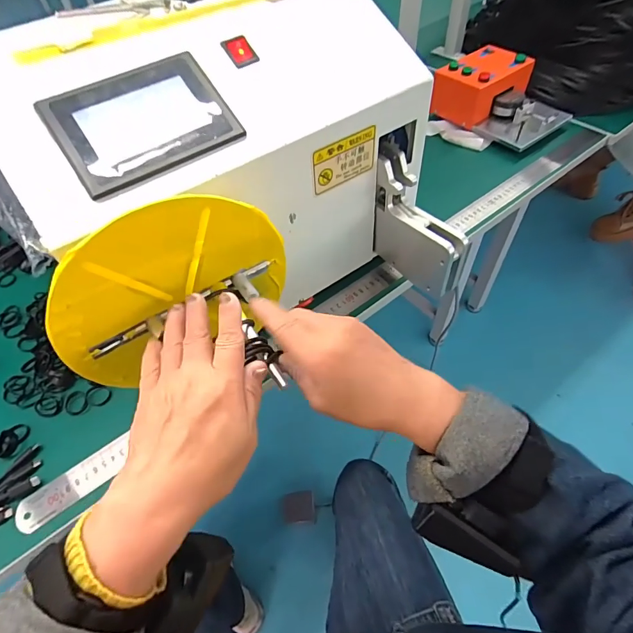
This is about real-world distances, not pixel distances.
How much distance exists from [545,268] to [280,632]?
1.592m

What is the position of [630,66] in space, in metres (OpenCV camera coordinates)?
(0.631, -0.502, 0.785)

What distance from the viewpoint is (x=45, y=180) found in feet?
0.986

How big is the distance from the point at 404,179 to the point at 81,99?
1.041 ft

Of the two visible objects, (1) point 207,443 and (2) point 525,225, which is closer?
(1) point 207,443

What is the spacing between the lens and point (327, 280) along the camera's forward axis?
0.535 m

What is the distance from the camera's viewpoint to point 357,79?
38.7 centimetres

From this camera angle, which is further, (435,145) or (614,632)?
(435,145)

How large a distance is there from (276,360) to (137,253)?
126mm

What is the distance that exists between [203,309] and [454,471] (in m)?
0.205

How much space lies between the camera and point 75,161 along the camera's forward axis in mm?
308

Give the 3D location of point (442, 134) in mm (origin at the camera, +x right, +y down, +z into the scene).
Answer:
(248, -358, 771)

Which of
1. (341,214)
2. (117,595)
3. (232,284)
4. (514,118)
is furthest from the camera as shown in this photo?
(514,118)

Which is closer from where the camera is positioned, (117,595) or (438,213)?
(117,595)

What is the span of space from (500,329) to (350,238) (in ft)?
3.260

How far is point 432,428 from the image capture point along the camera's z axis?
26.2cm

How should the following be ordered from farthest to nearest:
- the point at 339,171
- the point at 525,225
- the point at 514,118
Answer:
the point at 525,225
the point at 514,118
the point at 339,171

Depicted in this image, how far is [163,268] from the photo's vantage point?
30.0cm

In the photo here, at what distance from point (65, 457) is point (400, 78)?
0.543 m

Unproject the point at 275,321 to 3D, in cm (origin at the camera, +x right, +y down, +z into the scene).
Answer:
(-2.9, 0.3, 27.2)

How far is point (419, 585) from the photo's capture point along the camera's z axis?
1.607 feet

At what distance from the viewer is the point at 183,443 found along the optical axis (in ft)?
0.740

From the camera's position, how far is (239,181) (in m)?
0.347
